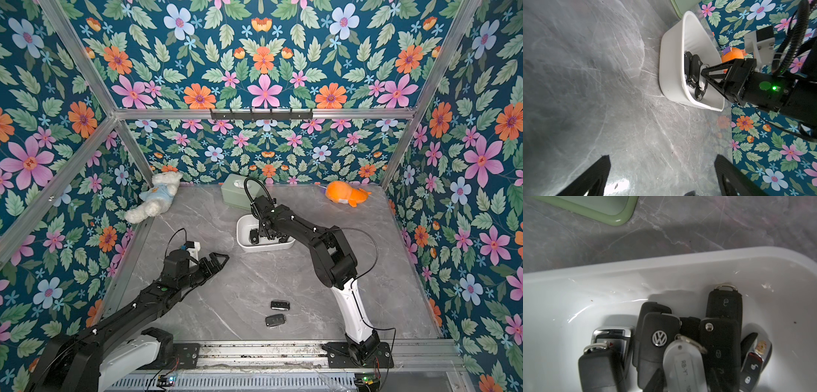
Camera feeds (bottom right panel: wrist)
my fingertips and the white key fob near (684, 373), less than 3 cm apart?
Yep

